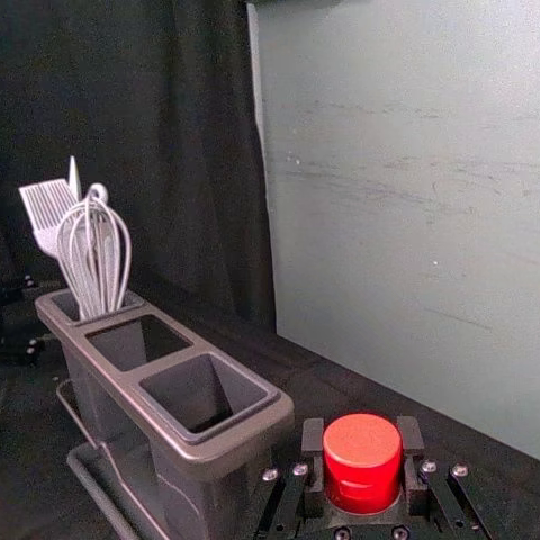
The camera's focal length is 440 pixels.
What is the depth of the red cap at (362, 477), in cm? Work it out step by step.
Physical size ≈ 2.8 cm
Endpoints: (362, 413), (362, 514)
Size in pixels = 514 − 413 = 101 px
Depth = focal length × physical size / size in pixels = 440 × 2.8 / 101 = 12.2 cm
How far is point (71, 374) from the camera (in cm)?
34.1
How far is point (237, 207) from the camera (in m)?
0.94
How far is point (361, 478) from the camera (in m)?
0.12
